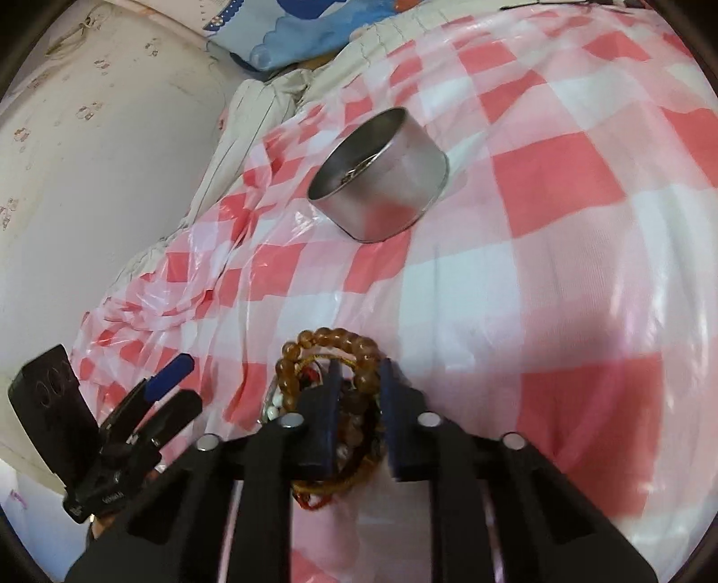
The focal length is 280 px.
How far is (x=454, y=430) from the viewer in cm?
7.3

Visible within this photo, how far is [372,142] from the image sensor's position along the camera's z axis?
0.661 ft

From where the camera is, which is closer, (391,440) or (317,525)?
(391,440)

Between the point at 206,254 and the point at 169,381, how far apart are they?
0.318 meters

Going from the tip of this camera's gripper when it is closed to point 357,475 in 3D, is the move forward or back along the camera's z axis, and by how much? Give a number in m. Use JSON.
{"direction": "back", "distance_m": 0.027}

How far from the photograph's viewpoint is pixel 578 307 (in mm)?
73

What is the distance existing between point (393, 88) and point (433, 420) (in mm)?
393

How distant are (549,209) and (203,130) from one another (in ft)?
3.571

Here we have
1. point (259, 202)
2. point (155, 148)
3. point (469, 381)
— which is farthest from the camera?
point (155, 148)

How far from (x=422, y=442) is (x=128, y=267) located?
2.706 feet

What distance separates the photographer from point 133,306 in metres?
0.413

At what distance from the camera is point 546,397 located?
0.073 meters

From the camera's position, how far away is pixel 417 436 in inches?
2.94

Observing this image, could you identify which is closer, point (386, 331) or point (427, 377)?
point (427, 377)

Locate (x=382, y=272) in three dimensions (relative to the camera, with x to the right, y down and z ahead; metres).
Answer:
(0.013, -0.017, 0.161)

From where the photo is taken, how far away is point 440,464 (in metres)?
0.061

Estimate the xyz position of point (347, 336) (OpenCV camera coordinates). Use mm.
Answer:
(-7, 18, 142)

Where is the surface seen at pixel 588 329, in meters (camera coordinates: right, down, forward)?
(0.076, 0.009, 0.068)

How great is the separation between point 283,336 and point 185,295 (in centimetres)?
32.9

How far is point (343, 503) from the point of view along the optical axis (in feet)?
0.346

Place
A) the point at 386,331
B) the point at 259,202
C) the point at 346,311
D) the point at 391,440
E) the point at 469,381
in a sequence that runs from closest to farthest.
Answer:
the point at 391,440, the point at 469,381, the point at 386,331, the point at 346,311, the point at 259,202

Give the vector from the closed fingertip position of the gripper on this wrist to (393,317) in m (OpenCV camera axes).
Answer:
(0.015, -0.029, 0.006)

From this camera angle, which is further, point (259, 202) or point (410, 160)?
point (259, 202)

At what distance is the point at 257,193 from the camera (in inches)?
15.89

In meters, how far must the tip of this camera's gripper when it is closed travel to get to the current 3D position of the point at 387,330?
0.026

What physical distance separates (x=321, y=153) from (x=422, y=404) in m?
0.374

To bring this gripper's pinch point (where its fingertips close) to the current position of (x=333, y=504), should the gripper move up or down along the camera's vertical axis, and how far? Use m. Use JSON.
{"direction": "down", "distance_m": 0.063}
